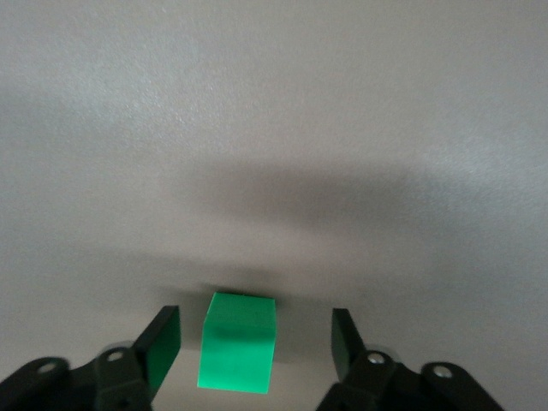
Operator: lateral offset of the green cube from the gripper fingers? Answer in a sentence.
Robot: I'd say 0.7 cm to the left.
